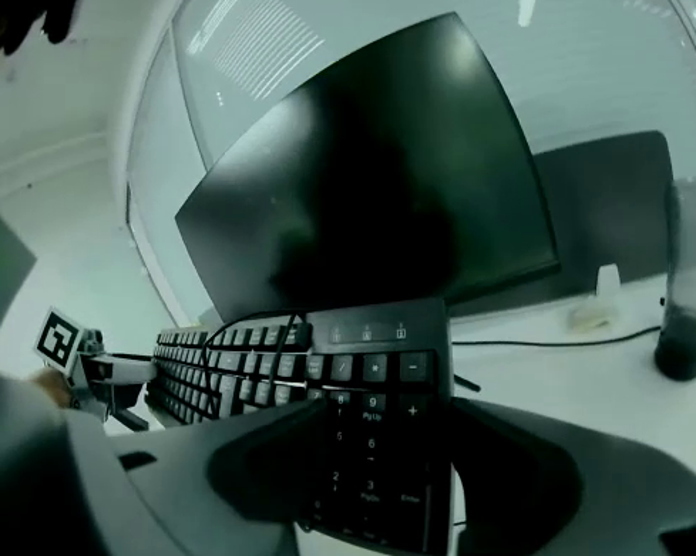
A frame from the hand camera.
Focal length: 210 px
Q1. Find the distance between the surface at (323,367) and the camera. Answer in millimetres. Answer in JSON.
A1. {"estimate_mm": 101}

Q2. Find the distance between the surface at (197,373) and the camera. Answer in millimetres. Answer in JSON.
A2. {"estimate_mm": 143}

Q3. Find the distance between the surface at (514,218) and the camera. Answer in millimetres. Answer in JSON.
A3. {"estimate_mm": 190}

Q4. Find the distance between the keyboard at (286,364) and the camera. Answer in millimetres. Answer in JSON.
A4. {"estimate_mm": 110}

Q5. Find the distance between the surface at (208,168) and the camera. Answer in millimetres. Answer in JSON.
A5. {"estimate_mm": 646}

